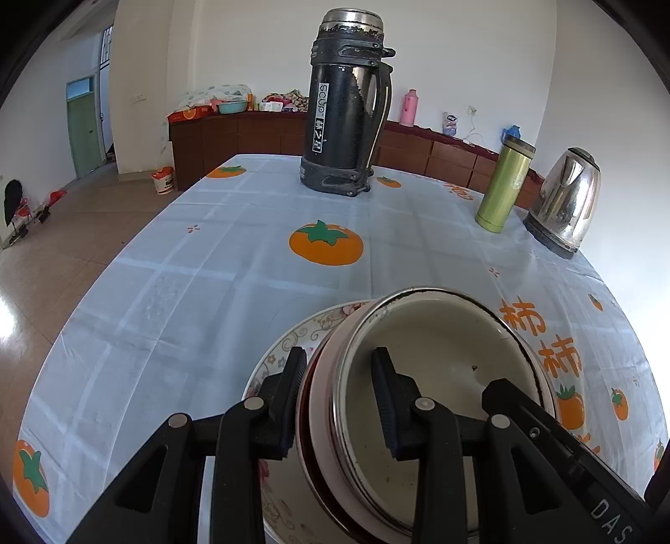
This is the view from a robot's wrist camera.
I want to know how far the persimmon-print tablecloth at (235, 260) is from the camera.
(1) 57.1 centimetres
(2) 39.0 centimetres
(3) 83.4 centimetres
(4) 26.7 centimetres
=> (4)
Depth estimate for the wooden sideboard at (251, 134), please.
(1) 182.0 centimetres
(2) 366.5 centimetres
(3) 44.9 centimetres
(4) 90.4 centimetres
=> (1)
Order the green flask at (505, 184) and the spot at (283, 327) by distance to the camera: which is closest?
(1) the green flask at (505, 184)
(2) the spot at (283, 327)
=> (2)
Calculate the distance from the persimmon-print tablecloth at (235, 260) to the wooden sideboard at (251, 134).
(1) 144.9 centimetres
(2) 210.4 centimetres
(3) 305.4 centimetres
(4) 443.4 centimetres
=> (2)
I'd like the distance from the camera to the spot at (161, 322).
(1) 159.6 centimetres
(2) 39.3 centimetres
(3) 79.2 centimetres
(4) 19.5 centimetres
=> (4)
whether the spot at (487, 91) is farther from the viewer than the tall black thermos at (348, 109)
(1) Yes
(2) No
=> (1)
